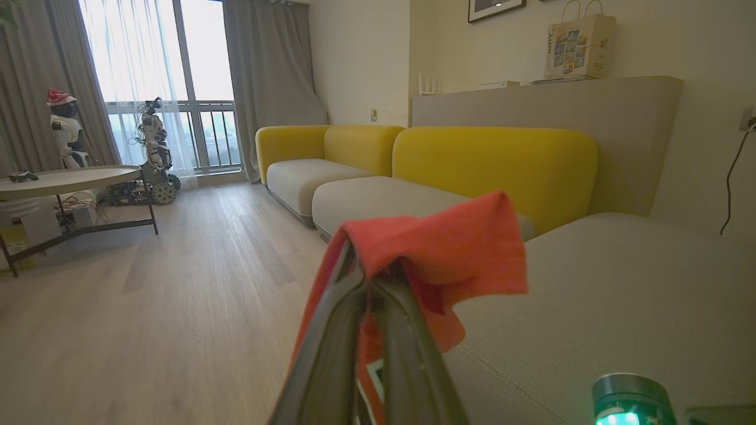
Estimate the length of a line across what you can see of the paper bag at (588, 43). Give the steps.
Actual size ≈ 28.9 cm
Endpoints: (548, 40), (611, 45)
Size in the image = √((611 - 548)² + (45 - 40)²) = 63 px
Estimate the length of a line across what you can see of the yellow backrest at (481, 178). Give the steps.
Actual size ≈ 114.3 cm
Endpoints: (394, 176), (593, 182)
Size in the image = √((593 - 394)² + (182 - 176)²) = 199 px
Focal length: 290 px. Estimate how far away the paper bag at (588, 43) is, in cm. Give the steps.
Depth = focal length · actual size / size in the image = 290 · 28.9 / 63 = 133.0 cm
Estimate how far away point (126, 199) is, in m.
2.678
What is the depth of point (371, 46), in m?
2.611
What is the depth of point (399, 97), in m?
2.387
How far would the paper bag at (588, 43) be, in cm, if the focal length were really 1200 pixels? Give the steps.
Depth = focal length · actual size / size in the image = 1200 · 28.9 / 63 = 550.5 cm
